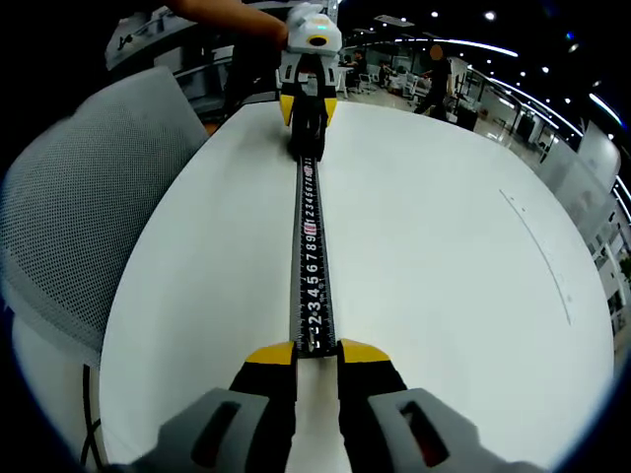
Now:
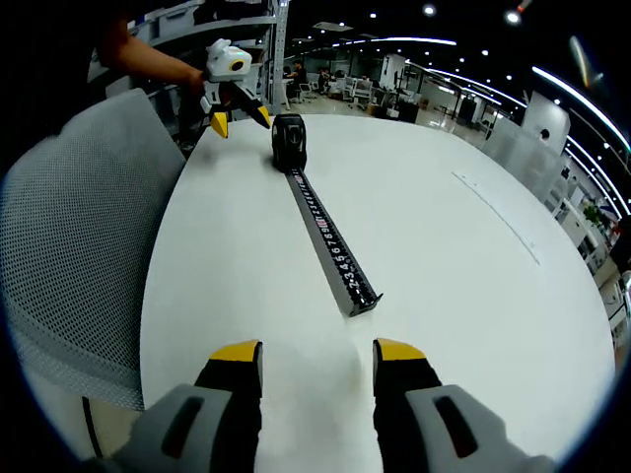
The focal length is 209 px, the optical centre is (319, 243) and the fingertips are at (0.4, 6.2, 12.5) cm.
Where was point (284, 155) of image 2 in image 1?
[298, 141]
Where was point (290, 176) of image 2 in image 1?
[300, 166]
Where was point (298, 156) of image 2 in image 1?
[314, 144]
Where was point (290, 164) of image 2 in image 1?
[303, 152]
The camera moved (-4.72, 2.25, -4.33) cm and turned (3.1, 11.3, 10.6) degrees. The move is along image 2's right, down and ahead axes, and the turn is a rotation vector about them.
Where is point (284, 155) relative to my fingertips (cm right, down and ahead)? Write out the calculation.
Match in image 1: (298, 141)
Lens distortion: small
Without the rotation = (298, 141) rotated by (-3.1, -11.3, -10.6) degrees = (238, 160)
Parallax in x = 238 - 284 = -46 px
Pixels from centre = 238 - 319 = -81 px
Depth = (focal length × move right - pixels from centre × move ahead) / parallax = (209 × (-4.72) - (-81) × (-4.33)) / (-46) = (-986.48 - 350.73) / (-46) = -1337.21 / (-46) = 29.1 cm
Right of the camera ≈ -5.2 cm
Down from the camera ≈ -13.3 cm
From the fingertips = (right, down, depth) - fingertips = (-5.2, -13.3, 29.1) - (0.4, 6.2, 12.5) = (-5.6, -19.5, 16.6) cm
If I closed now, would that point be between the fingertips? no
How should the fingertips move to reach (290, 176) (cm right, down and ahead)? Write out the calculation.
Match in image 1: (300, 166)
Lens distortion: small
Without the rotation = (300, 166) rotated by (-3.1, -11.3, -10.6) degrees = (245, 184)
Parallax in x = 245 - 290 = -45 px
Pixels from centre = 245 - 319 = -74 px
Depth = (focal length × move right - pixels from centre × move ahead) / parallax = (209 × (-4.72) - (-74) × (-4.33)) / (-45) = (-986.48 - 320.42) / (-45) = -1306.9 / (-45) = 29.0 cm
Right of the camera ≈ -4.2 cm
Down from the camera ≈ -9.7 cm
From the fingertips = (right, down, depth) - fingertips = (-4.2, -9.7, 29.0) - (0.4, 6.2, 12.5) = (-4.6, -15.9, 16.5) cm
If I closed now, would that point be between the fingertips? no
